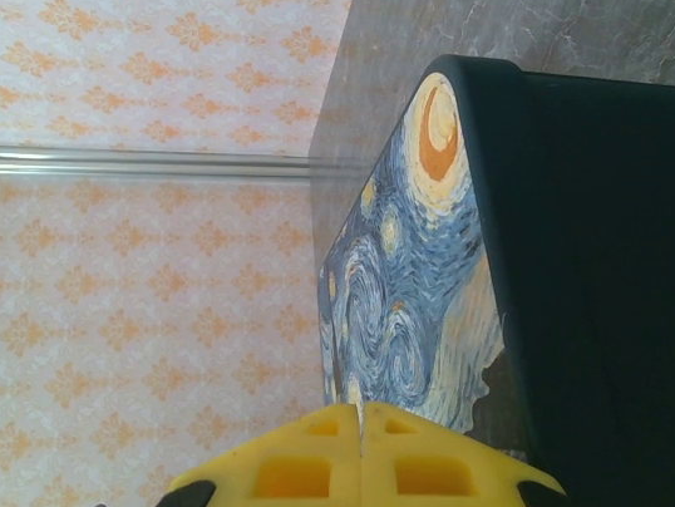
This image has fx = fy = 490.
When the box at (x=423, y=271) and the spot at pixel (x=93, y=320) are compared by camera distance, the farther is the spot at pixel (x=93, y=320).
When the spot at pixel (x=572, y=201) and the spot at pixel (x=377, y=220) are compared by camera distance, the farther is the spot at pixel (x=377, y=220).
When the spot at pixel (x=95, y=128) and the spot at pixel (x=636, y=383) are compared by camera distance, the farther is the spot at pixel (x=95, y=128).
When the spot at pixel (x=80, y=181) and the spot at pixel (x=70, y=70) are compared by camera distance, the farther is the spot at pixel (x=80, y=181).
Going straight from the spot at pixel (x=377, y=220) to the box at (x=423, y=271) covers 38 millimetres.
